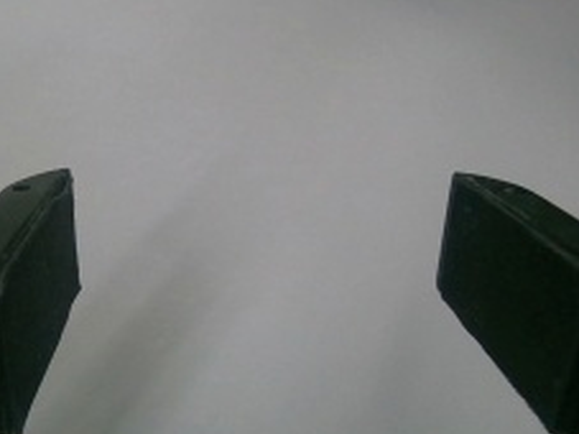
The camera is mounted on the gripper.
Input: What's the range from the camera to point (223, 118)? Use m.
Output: I'd say 0.199 meters.
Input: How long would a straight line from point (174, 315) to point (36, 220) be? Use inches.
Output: Roughly 3.3 inches in a straight line.
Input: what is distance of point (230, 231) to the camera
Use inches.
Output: Looks like 7.0 inches.
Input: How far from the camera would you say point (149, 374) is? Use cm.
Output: Somewhere near 14.8 centimeters.
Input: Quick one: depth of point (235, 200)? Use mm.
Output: Maybe 184 millimeters.
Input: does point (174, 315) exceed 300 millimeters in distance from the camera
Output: no
